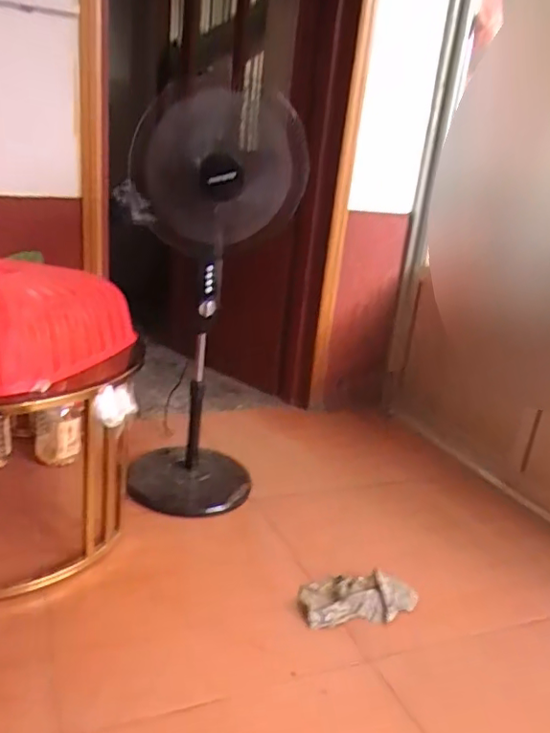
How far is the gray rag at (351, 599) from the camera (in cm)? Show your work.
Opposite edges: (297, 603), (416, 593)
Real span: about 27.0 cm
Span in the image = sqrt((416 - 297)^2 + (603 - 593)^2) = 119 px
Focal length: about 560 px
Depth = focal length * real span / span in the image = 560 * 27.0 / 119 = 127.1 cm
